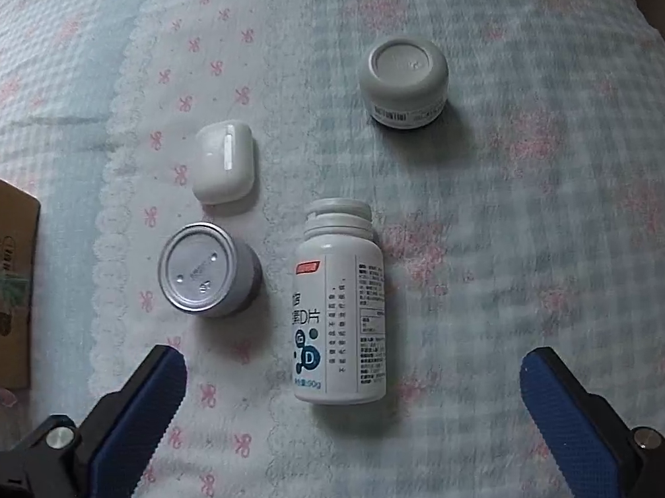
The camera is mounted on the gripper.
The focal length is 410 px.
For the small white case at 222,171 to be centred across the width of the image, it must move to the right.
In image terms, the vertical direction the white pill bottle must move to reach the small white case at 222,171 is up.
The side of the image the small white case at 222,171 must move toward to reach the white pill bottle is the right.
